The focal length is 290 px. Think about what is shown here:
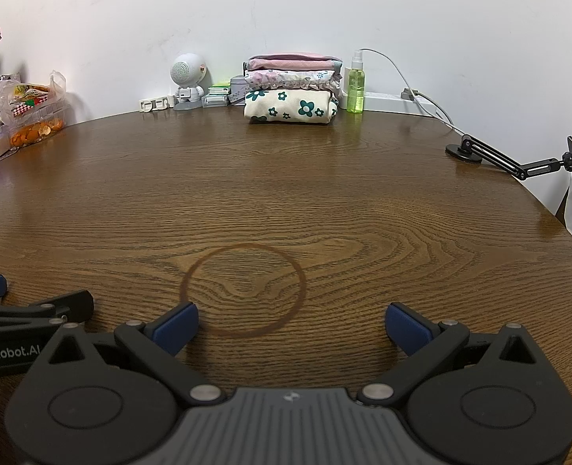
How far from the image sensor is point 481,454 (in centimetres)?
3.1

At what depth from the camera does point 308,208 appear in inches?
10.01

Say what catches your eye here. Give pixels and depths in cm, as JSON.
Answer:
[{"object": "little white robot toy", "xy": [187, 80], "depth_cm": 57.9}, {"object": "green spray bottle", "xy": [354, 85], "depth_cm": 51.7}, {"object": "counter", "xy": [293, 189], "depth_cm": 28.2}]

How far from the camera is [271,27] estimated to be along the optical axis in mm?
555

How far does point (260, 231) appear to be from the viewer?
22.7 centimetres

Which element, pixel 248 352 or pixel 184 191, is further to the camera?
pixel 184 191

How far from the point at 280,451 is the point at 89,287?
197mm

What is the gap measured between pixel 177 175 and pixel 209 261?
0.529 feet

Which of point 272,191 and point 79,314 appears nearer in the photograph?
point 79,314

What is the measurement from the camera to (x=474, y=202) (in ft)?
0.871

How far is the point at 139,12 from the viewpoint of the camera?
1.704 ft

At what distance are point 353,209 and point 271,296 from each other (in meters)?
0.118

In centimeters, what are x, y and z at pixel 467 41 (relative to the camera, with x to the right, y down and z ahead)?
(43.9, -47.3, 50.6)

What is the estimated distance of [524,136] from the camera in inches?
24.08

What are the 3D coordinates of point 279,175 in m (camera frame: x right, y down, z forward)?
(-0.007, -0.060, 0.305)

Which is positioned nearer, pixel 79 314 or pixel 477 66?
pixel 79 314

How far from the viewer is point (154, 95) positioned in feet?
2.147

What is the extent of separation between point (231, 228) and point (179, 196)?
0.084 meters
